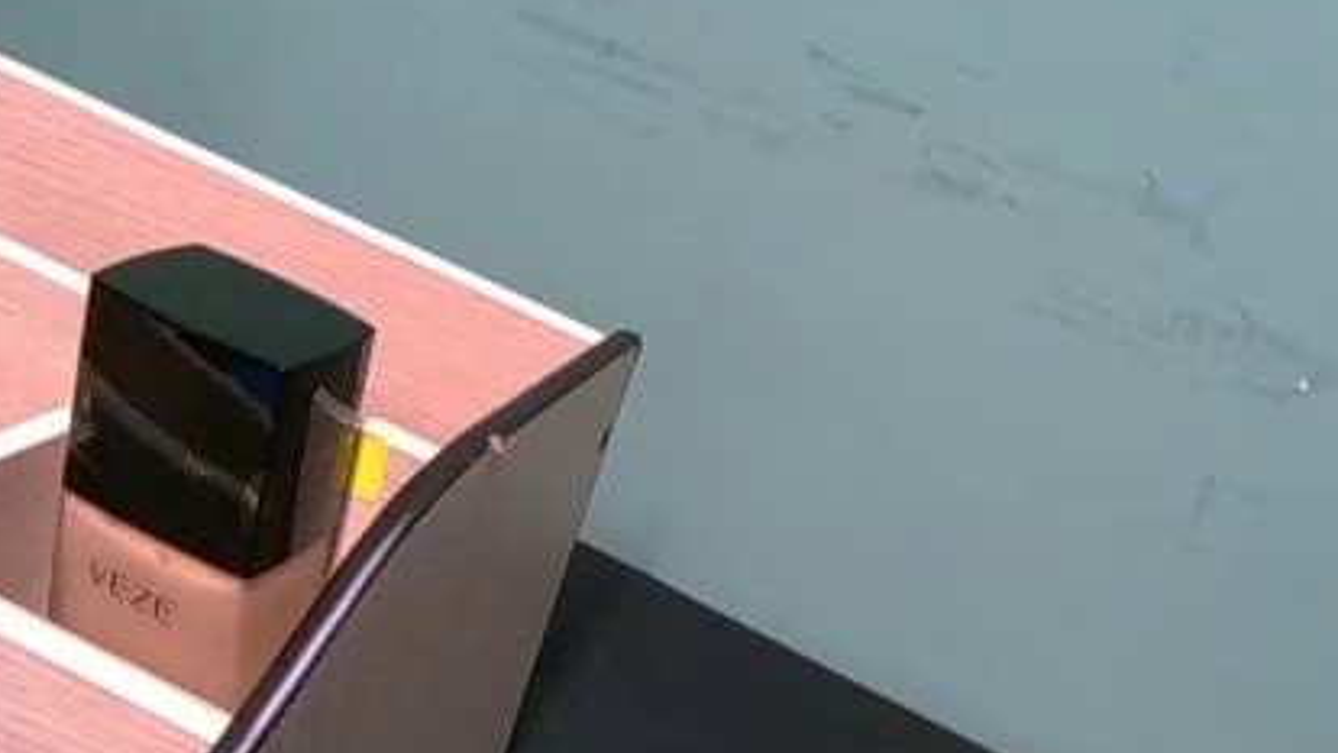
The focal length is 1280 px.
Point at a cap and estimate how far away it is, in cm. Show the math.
Location: (214, 376)
Endpoints: (192, 555), (239, 261)
Span in the image = sqrt((239 - 192)**2 + (555 - 261)**2) = 298 px
Real span ~ 4.8 cm
Distance = focal length * real span / span in the image = 1280 * 4.8 / 298 = 20.6 cm
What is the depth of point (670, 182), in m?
0.41
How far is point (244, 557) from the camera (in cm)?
20.5
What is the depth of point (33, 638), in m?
0.18
